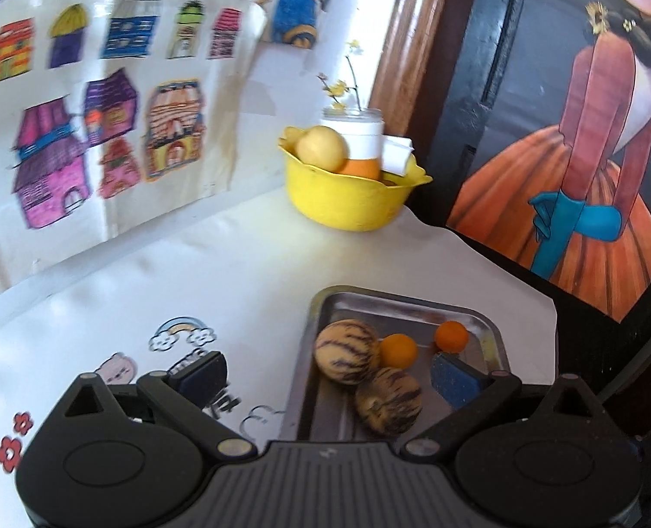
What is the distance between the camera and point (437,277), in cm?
40.3 cm.

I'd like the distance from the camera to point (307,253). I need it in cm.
It's 38.4 cm away.

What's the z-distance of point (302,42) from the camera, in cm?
About 37.4 cm.

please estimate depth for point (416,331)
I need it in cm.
Point (416,331) sits about 31.1 cm away.

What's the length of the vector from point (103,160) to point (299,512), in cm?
Around 31.1 cm, point to point.

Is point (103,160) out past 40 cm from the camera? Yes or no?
No

